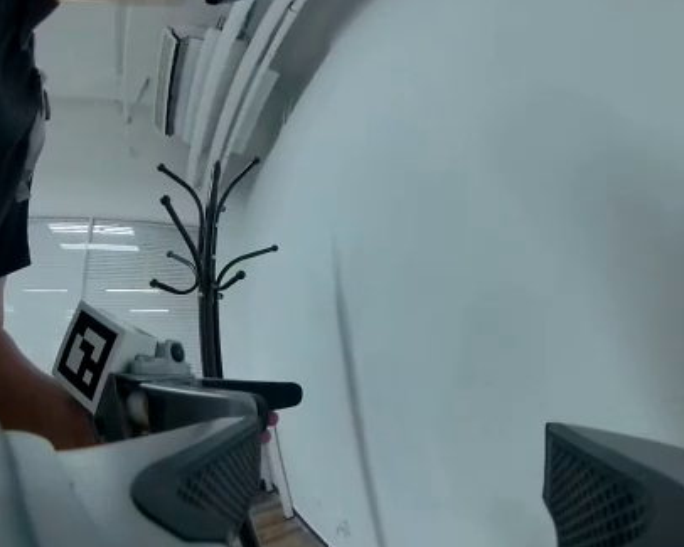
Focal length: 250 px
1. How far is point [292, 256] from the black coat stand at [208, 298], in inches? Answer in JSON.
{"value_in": 26.5}
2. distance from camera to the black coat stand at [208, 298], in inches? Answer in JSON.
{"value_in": 25.9}
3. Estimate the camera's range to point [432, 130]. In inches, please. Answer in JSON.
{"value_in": 21.8}
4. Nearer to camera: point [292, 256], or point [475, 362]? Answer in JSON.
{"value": "point [475, 362]"}
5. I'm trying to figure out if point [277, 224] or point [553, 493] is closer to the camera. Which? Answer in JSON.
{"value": "point [553, 493]"}
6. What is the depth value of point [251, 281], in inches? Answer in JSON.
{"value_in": 83.0}
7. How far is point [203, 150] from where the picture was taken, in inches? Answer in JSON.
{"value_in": 77.3}
